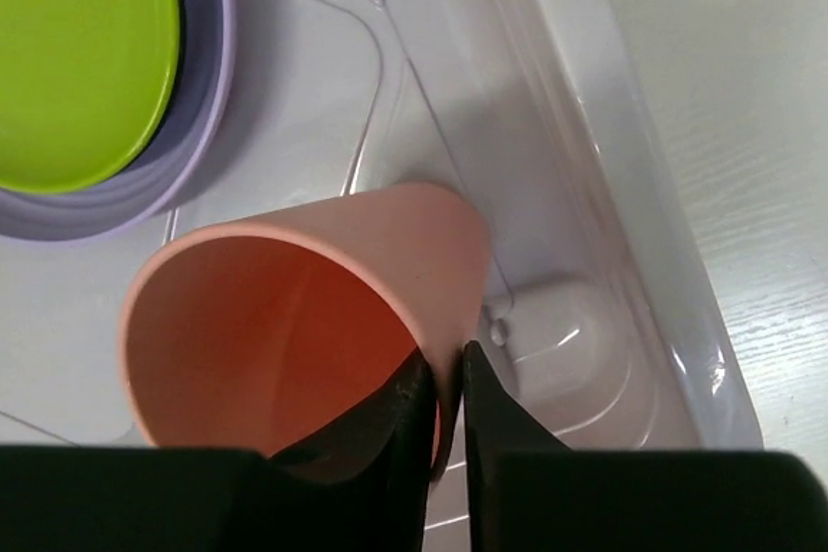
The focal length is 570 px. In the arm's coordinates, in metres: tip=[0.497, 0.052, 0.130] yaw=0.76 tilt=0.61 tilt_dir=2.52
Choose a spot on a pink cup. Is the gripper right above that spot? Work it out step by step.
Pink cup: pixel (307, 299)
Spot straight below the gripper: (450, 352)
Error right in the image ≈ -0.060 m
Error up in the image ≈ -0.002 m
Image right, in the arm's axes = (cos(yaw), sin(yaw)) = (cos(0.76), sin(0.76)) = (0.725, 0.689)
Image up, in the arm's axes = (-sin(yaw), cos(yaw)) = (-0.689, 0.725)
Move = error right · image right + error up · image up = -0.060 · (0.725, 0.689) + (-0.002) · (-0.689, 0.725) = (-0.042, -0.043) m
Goal = tip + move = (0.497, 0.052) + (-0.042, -0.043) = (0.455, 0.009) m
Distance to move = √((-0.042)² + (-0.043)²) = 0.060 m
Lined up (within 0.02 m)? 0.060 ≥ 0.02, so no
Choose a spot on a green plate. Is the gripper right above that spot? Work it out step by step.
Green plate: pixel (78, 52)
Spot straight below the gripper: (450, 352)
Error right in the image ≈ -0.168 m
Error up in the image ≈ 0.087 m
Image right, in the arm's axes = (cos(yaw), sin(yaw)) = (cos(0.76), sin(0.76)) = (0.725, 0.689)
Image up, in the arm's axes = (-sin(yaw), cos(yaw)) = (-0.689, 0.725)
Move = error right · image right + error up · image up = -0.168 · (0.725, 0.689) + 0.087 · (-0.689, 0.725) = (-0.182, -0.053) m
Goal = tip + move = (0.497, 0.052) + (-0.182, -0.053) = (0.315, -0.001) m
Distance to move = √((-0.182)² + (-0.053)²) = 0.190 m
Lined up (within 0.02 m)? 0.190 ≥ 0.02, so no
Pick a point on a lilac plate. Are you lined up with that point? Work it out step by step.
Lilac plate: pixel (164, 169)
Spot straight below the gripper: (450, 352)
Error right in the image ≈ -0.142 m
Error up in the image ≈ 0.040 m
Image right, in the arm's axes = (cos(yaw), sin(yaw)) = (cos(0.76), sin(0.76)) = (0.725, 0.689)
Image up, in the arm's axes = (-sin(yaw), cos(yaw)) = (-0.689, 0.725)
Move = error right · image right + error up · image up = -0.142 · (0.725, 0.689) + 0.040 · (-0.689, 0.725) = (-0.131, -0.069) m
Goal = tip + move = (0.497, 0.052) + (-0.131, -0.069) = (0.366, -0.017) m
Distance to move = √((-0.131)² + (-0.069)²) = 0.148 m
Lined up (within 0.02 m)? 0.148 ≥ 0.02, so no
